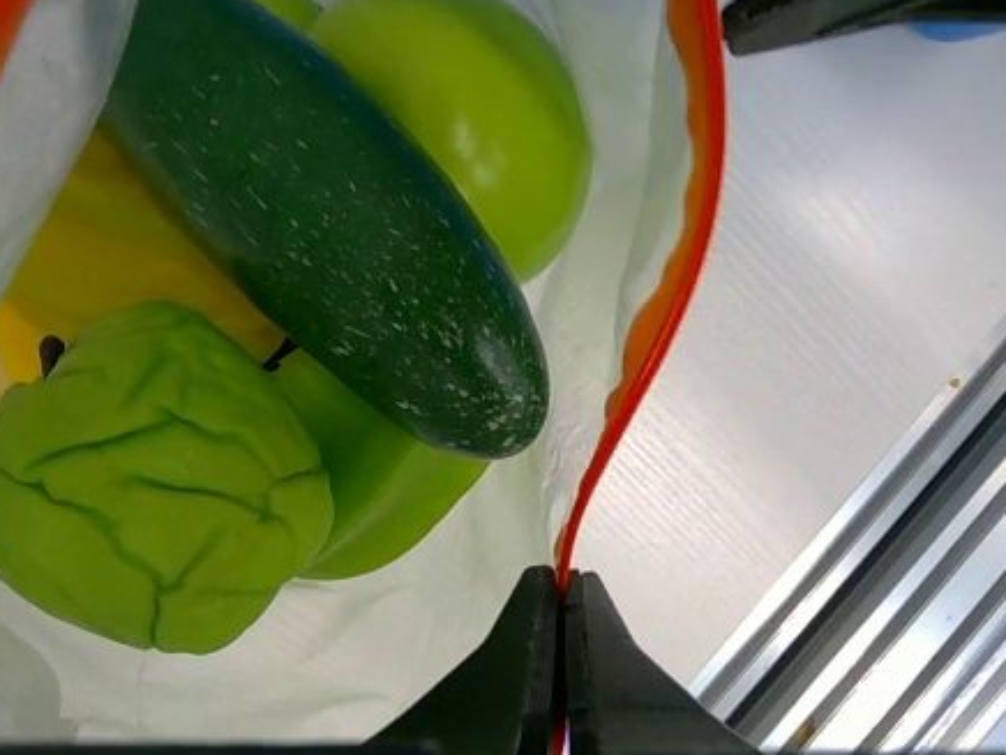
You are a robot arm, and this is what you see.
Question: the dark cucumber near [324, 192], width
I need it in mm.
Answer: about 44 mm

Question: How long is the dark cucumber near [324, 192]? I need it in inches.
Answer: about 4.3 in

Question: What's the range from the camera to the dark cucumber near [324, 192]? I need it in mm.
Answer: about 166 mm

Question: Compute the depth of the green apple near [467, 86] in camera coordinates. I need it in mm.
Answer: about 195 mm

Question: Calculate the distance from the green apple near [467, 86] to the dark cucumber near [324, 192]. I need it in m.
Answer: about 0.050 m

